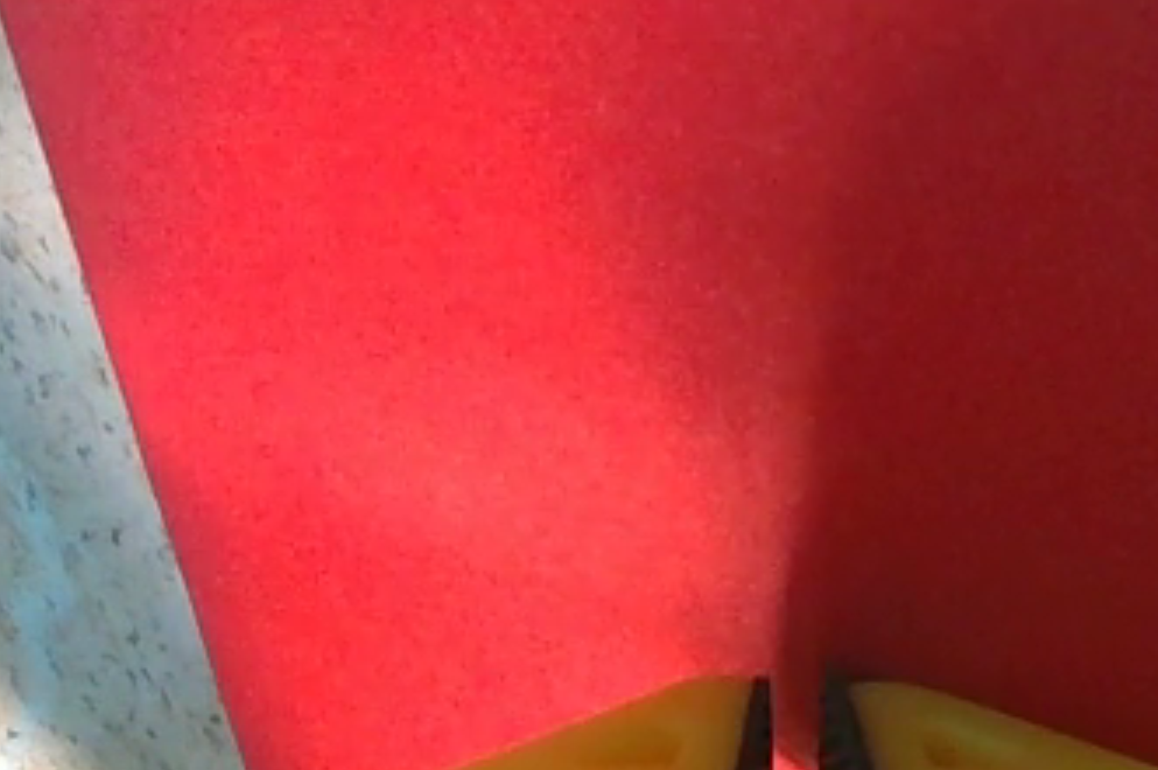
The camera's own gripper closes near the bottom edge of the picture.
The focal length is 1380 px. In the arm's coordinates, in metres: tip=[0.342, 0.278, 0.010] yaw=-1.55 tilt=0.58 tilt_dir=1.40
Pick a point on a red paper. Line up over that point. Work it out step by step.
Red paper: at (610, 323)
Where the gripper would land: (814, 730)
Error right in the image ≈ -0.014 m
Error up in the image ≈ 0.028 m
Image right, in the arm's axes = (cos(yaw), sin(yaw)) = (cos(-1.55), sin(-1.55)) = (0.021, -1.000)
Image up, in the arm's axes = (-sin(yaw), cos(yaw)) = (1.000, 0.021)
Move = error right * image right + error up * image up = -0.014 * (0.021, -1.000) + 0.028 * (1.000, 0.021) = (0.028, 0.015) m
Target = tip + move = (0.342, 0.278) + (0.028, 0.015) = (0.370, 0.293) m
Distance to move = sqrt(0.028^2 + 0.015^2) = 0.032 m
Already lined up (within 0.02 m)? 0.032 >= 0.02, so no
